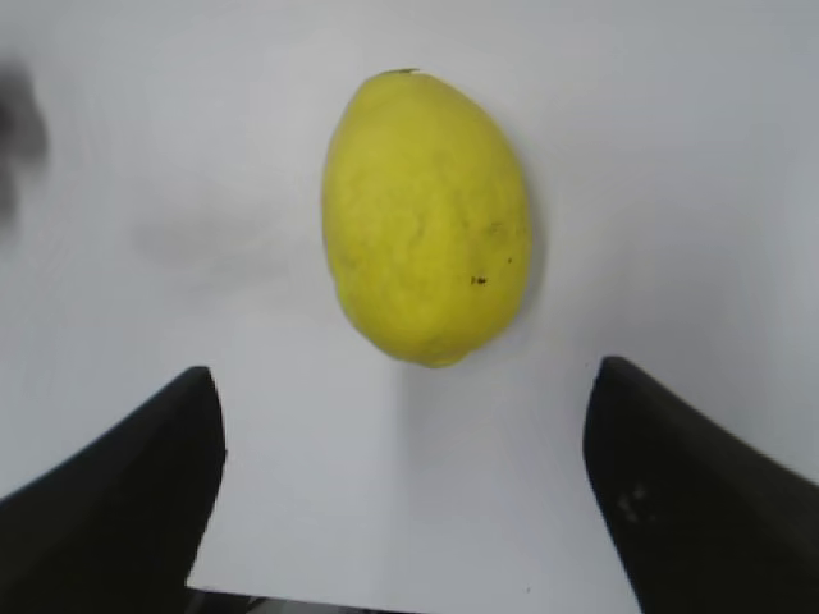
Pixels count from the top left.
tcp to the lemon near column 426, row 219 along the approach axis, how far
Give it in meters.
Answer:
0.051 m
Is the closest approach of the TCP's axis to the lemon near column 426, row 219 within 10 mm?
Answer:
nope
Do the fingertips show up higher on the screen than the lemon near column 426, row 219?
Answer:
nope
